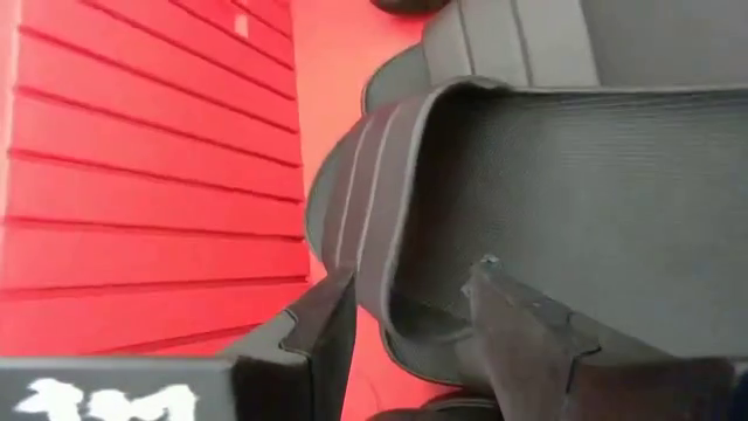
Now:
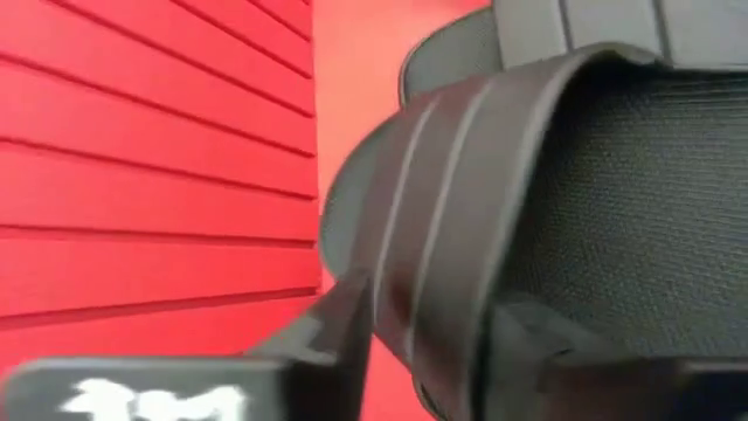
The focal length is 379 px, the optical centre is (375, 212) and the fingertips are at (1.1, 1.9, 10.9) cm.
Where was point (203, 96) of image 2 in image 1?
[202, 119]
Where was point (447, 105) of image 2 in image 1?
[376, 123]
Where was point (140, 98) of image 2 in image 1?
[148, 122]
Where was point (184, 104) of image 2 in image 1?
[185, 126]
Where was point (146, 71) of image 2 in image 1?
[152, 101]
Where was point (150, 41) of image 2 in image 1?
[153, 76]
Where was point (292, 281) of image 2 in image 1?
[285, 269]
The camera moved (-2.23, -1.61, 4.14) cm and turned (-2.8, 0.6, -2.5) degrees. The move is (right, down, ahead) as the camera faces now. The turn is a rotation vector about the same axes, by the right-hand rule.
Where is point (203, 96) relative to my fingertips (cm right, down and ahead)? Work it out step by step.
Match in image 1: (202, 119)
Lens distortion: small
With the camera's turn undone = (202, 119) rotated by (2.8, -0.6, 2.5) degrees = (199, 91)
Parallax in y = 91 - 96 = -5 px, too small to triangulate
Estimated depth ≈ 21.2 cm
Right of the camera = (x - centre x) · depth / focal length = (203 - 375) · 21.2 / 379 = -9.6 cm
Down from the camera = (y - centre y) · depth / focal length = (96 - 212) · 21.2 / 379 = -6.5 cm
From the fingertips = (right, down, depth) - fingertips = (-9.6, -6.5, 21.2) - (1.1, 1.9, 10.9) = (-10.7, -8.4, 10.3) cm
If I closed now, would that point be between the fingertips? no
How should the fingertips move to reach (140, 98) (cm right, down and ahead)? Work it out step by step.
Match in image 1: (148, 122)
Lens distortion: small
With the camera's turn undone = (148, 122) rotated by (2.8, -0.6, 2.5) degrees = (144, 91)
Parallax in y = 91 - 98 = -7 px, too small to triangulate
Estimated depth ≈ 18.2 cm
Right of the camera = (x - centre x) · depth / focal length = (140 - 375) · 18.2 / 379 = -11.3 cm
Down from the camera = (y - centre y) · depth / focal length = (98 - 212) · 18.2 / 379 = -5.5 cm
From the fingertips = (right, down, depth) - fingertips = (-11.3, -5.5, 18.2) - (1.1, 1.9, 10.9) = (-12.4, -7.4, 7.3) cm
If I closed now, would that point be between the fingertips? no
